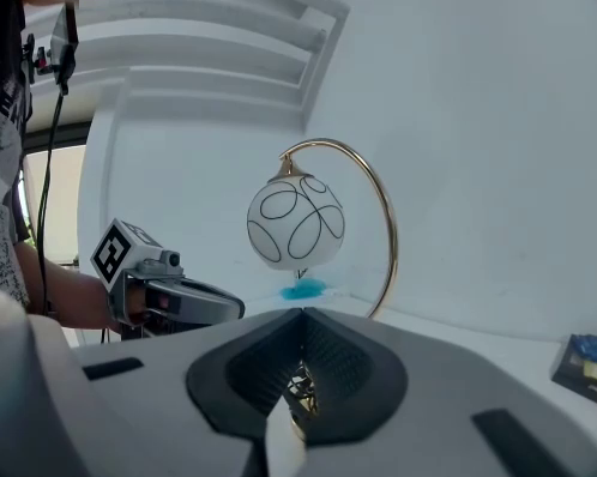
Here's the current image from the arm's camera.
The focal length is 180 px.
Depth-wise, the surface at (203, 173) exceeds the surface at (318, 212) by 48.5 cm.
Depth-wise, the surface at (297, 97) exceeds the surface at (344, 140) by 23.8 cm.
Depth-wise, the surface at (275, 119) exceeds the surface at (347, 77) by 26.6 cm.
